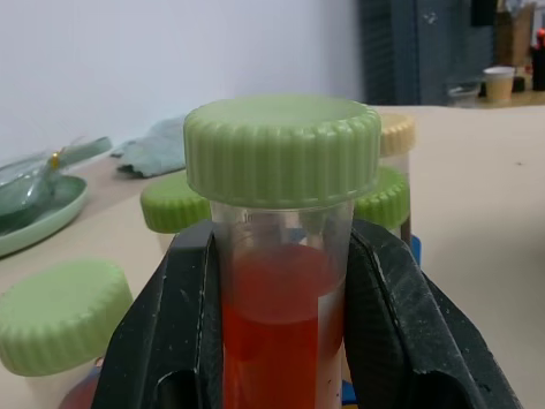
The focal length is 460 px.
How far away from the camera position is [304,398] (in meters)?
0.087

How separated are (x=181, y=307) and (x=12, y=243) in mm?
412

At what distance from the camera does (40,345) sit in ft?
0.333

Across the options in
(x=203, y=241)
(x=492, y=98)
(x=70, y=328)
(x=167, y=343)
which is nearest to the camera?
(x=167, y=343)

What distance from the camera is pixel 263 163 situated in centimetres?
6.4

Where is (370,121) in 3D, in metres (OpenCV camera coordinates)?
(0.014, -0.012, 0.069)

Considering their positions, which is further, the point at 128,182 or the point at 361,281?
the point at 128,182

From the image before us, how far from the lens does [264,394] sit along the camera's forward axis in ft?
0.284

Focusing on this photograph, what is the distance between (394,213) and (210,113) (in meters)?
0.084

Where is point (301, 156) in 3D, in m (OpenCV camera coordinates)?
(0.004, -0.007, 0.063)

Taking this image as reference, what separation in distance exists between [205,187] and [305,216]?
1.6cm

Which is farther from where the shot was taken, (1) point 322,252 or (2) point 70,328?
(2) point 70,328

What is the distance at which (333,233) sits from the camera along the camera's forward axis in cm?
7.5

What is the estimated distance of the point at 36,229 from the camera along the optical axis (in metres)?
0.423

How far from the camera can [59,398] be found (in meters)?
0.110

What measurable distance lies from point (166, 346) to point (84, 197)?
47.4 cm

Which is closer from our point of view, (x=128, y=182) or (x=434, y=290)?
(x=434, y=290)

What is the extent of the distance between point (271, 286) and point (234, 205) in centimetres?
1.7

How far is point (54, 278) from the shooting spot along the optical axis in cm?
12.0

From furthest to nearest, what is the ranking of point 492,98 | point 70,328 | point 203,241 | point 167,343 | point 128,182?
point 492,98 > point 128,182 > point 70,328 > point 203,241 > point 167,343

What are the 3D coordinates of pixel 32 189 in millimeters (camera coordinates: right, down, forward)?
(-247, -15, 449)

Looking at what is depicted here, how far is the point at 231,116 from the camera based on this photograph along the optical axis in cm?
7.0

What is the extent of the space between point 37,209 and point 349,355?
0.463 m
